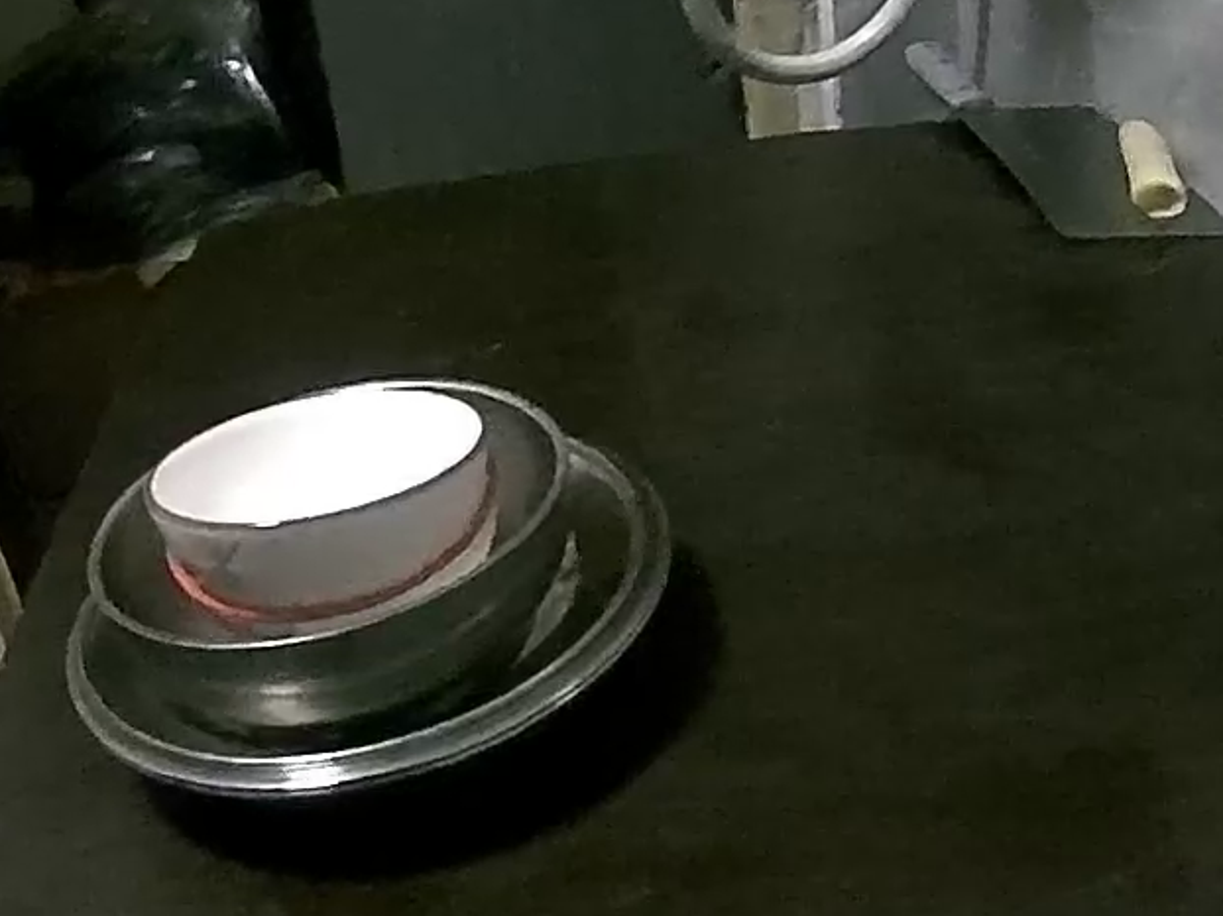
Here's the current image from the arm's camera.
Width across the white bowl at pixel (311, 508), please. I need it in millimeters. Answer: My estimate is 83 mm.
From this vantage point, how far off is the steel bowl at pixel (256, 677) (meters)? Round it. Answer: I'd say 0.33 m.
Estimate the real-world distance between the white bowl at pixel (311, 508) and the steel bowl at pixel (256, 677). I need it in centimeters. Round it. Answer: 4 cm
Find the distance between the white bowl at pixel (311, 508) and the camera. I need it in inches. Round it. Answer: I'd estimate 13 in.
